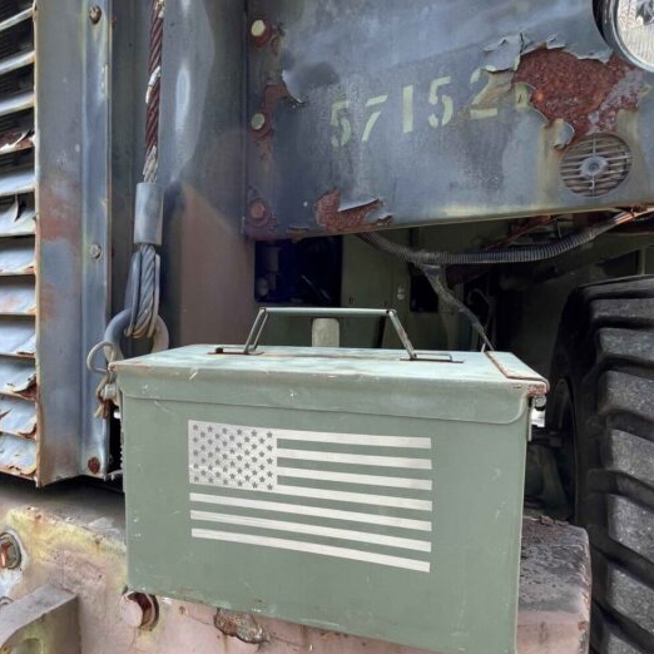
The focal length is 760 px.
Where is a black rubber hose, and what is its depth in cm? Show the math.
Position in the image: (494, 254)
Edges: (368, 244), (633, 217)
Span in the image = sqrt((633 - 368)^2 + (244 - 217)^2) = 266 px
True span: about 30.5 cm
Depth = focal length * true span / span in the image = 760 * 30.5 / 266 = 87.1 cm
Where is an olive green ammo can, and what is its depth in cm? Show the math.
Position in the image: (331, 489)
Edges: (124, 450), (520, 523)
Span in the image = sqrt((520 - 124)^2 + (523 - 450)^2) = 403 px
True span: about 27.1 cm
Depth = focal length * true span / span in the image = 760 * 27.1 / 403 = 51.1 cm
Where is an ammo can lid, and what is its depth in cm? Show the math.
Position in the image: (340, 380)
Edges: (112, 367), (543, 387)
Span in the image = sqrt((543 - 112)^2 + (387 - 367)^2) = 431 px
True span: about 28.9 cm
Depth = focal length * true span / span in the image = 760 * 28.9 / 431 = 51.0 cm
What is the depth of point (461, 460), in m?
0.481
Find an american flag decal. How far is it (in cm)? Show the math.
Position in the image: (313, 491)
Edges: (191, 472), (431, 509)
Span in the image = sqrt((431 - 191)^2 + (509 - 472)^2) = 243 px
True span: about 16.5 cm
Depth = focal length * true span / span in the image = 760 * 16.5 / 243 = 51.6 cm
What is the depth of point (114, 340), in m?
0.746
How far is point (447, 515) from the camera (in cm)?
48.9
